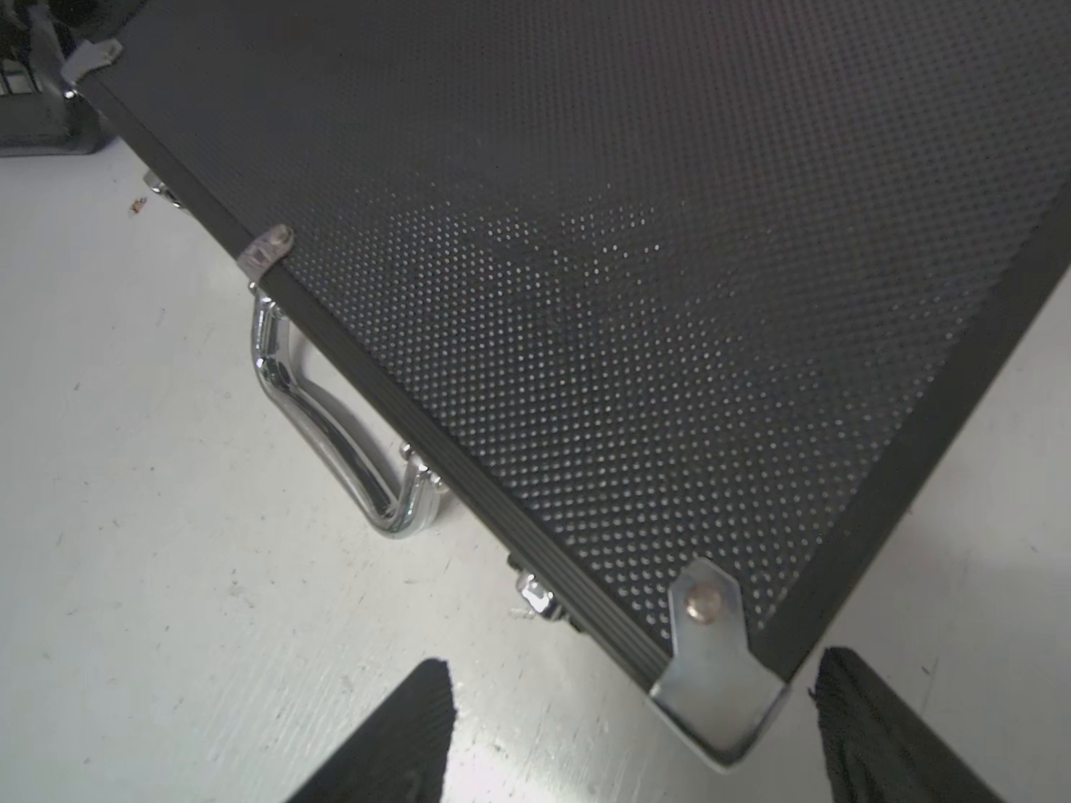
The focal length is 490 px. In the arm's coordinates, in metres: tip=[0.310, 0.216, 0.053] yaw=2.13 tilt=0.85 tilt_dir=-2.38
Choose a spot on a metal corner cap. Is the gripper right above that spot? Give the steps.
Metal corner cap: at (717, 672)
Spot straight below the gripper: (607, 676)
Error right in the image ≈ 0.021 m
Error up in the image ≈ 0.003 m
Image right, in the arm's axes = (cos(yaw), sin(yaw)) = (cos(2.13), sin(2.13)) = (-0.531, 0.848)
Image up, in the arm's axes = (-sin(yaw), cos(yaw)) = (-0.848, -0.531)
Move = error right × image right + error up × image up = 0.021 × (-0.531, 0.848) + 0.003 × (-0.848, -0.531) = (-0.014, 0.016) m
New position = tip + move = (0.310, 0.216) + (-0.014, 0.016) = (0.296, 0.232) m
Distance to move = √((-0.014)² + 0.016²) = 0.021 m
Lined up (within 0.02 m)? 0.021 ≥ 0.02, so no
